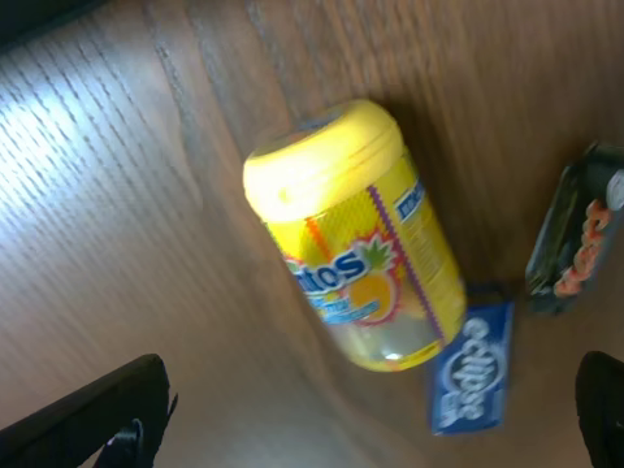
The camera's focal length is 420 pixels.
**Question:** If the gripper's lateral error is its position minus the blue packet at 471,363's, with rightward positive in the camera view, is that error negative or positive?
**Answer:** negative

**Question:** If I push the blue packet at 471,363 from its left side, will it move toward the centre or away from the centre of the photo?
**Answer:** away from the centre

